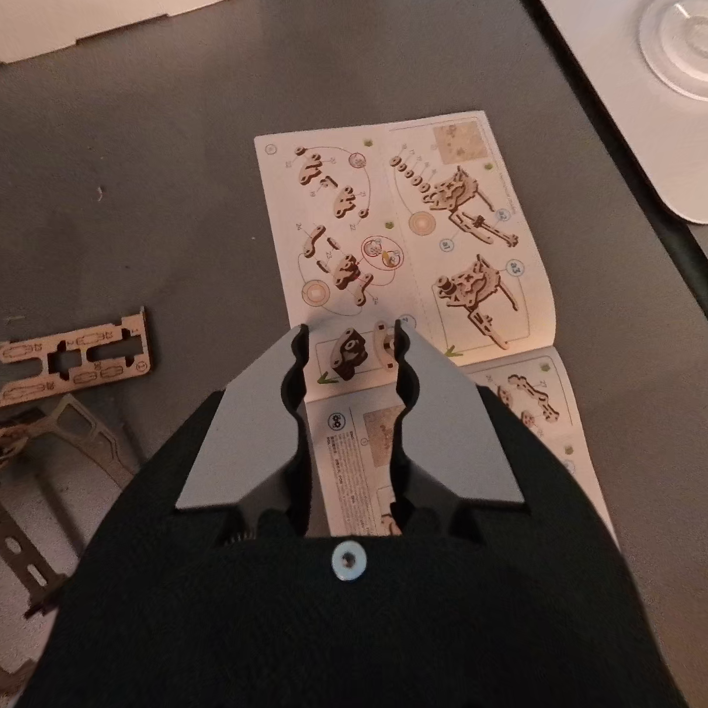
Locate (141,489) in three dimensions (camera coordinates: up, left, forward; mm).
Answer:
(-30, 47, 66)

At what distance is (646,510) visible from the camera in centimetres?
15.8

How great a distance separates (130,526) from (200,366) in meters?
0.10

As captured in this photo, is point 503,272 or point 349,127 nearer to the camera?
point 503,272

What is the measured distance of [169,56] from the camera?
17.2cm

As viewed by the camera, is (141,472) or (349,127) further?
(349,127)

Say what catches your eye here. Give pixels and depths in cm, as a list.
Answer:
- small wooden sheet fragment (76, 352): 14.3 cm
- booklet (402, 229): 15.5 cm

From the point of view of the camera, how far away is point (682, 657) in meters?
0.15

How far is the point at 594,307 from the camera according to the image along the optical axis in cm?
17.4

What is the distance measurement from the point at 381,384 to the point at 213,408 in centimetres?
8.3

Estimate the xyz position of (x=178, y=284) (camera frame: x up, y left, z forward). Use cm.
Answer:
(3.6, 9.0, 15.3)

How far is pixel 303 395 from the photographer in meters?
0.11

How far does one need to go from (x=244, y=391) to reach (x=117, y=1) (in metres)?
0.23

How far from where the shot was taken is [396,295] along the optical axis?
147mm

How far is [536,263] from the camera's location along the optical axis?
159 mm

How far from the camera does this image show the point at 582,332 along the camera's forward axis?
0.17m

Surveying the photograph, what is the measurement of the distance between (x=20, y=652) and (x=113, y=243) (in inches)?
7.24
